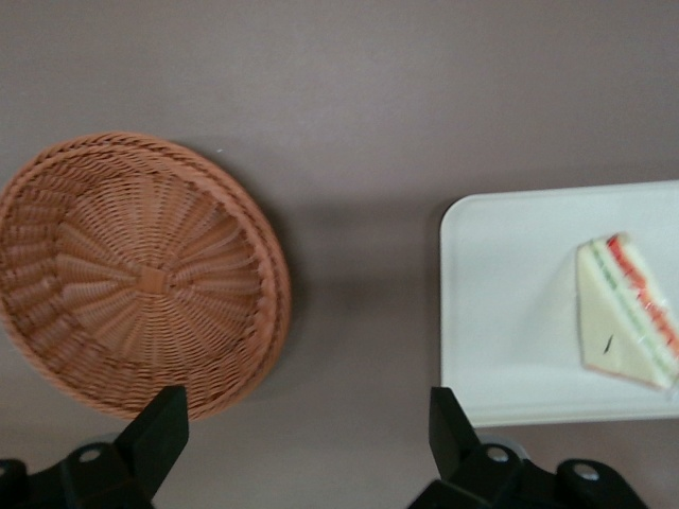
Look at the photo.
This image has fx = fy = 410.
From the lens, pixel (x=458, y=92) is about 15.2 inches away.
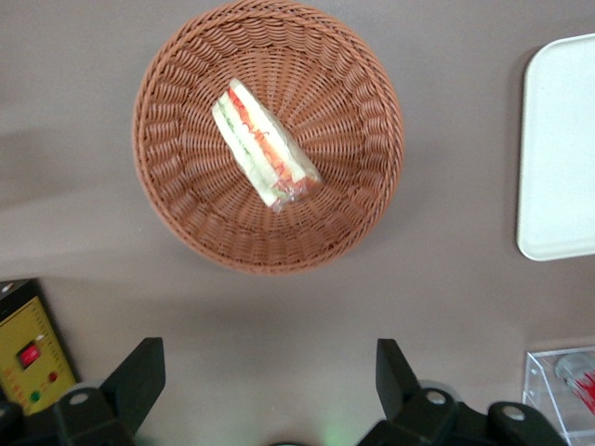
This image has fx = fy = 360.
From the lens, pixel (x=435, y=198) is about 18.1 inches away.
